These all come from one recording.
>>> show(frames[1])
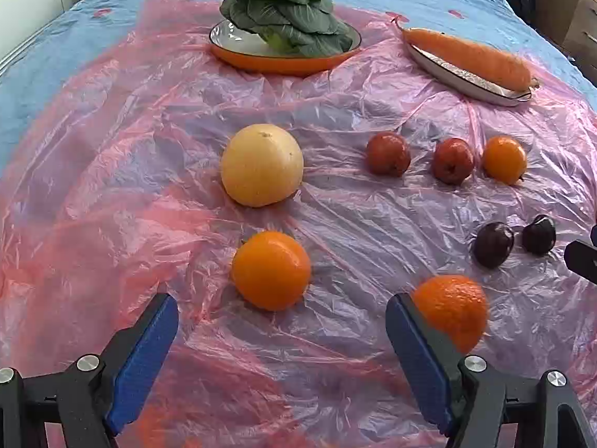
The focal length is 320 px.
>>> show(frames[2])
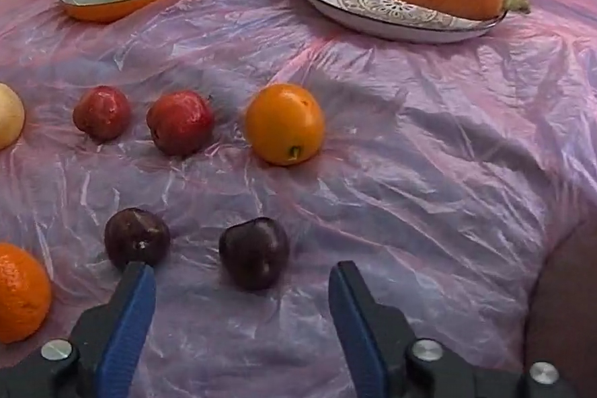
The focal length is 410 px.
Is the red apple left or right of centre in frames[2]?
Left
